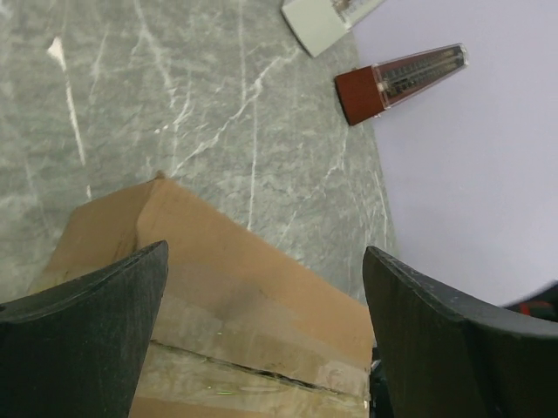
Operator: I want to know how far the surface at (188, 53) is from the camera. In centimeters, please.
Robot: 35 centimeters.
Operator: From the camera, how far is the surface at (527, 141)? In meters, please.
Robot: 0.60 meters.
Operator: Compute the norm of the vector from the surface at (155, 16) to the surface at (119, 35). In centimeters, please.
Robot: 5 centimeters.
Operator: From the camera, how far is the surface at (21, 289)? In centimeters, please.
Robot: 21 centimeters.
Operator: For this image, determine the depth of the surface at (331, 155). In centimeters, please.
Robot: 55 centimeters.
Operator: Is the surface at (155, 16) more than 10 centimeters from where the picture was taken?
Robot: Yes.
